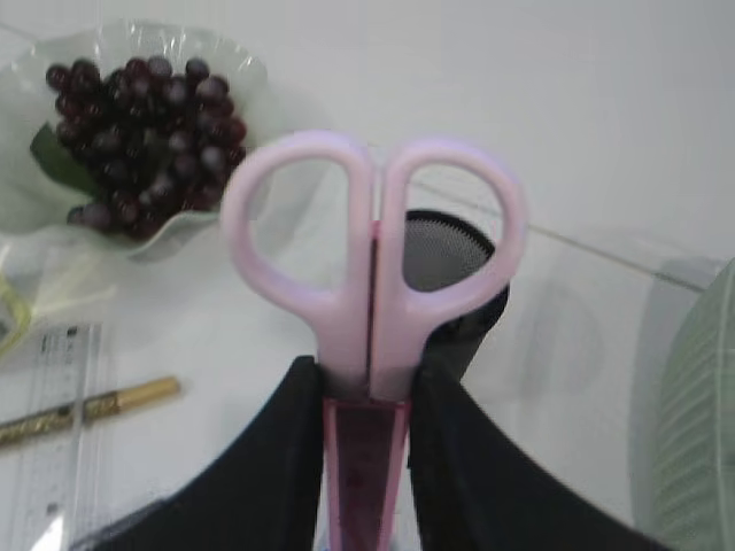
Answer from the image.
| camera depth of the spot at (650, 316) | 15.9 inches. |
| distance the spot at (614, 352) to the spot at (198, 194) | 12.3 inches. |
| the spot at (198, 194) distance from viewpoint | 16.0 inches. |
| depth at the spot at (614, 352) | 15.2 inches. |
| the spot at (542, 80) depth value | 21.4 inches. |
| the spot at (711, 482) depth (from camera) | 10.0 inches. |
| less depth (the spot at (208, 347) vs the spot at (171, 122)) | The spot at (208, 347). |
